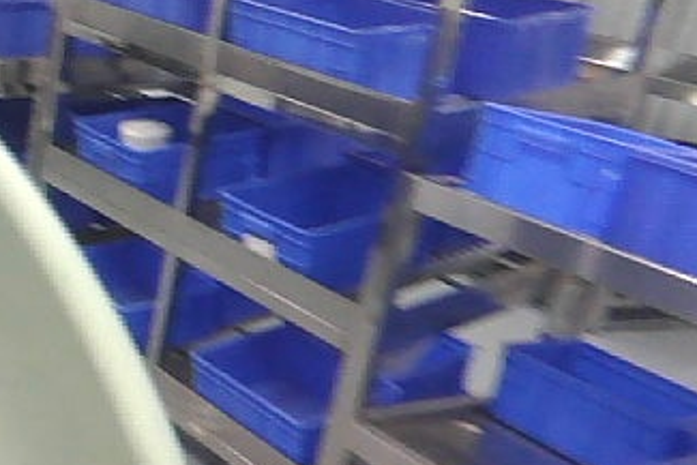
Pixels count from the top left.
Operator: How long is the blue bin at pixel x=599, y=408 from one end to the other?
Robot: I'd put the blue bin at pixel x=599, y=408 at 1.3 ft.
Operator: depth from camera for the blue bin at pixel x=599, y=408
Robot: I'd estimate 6.6 ft.
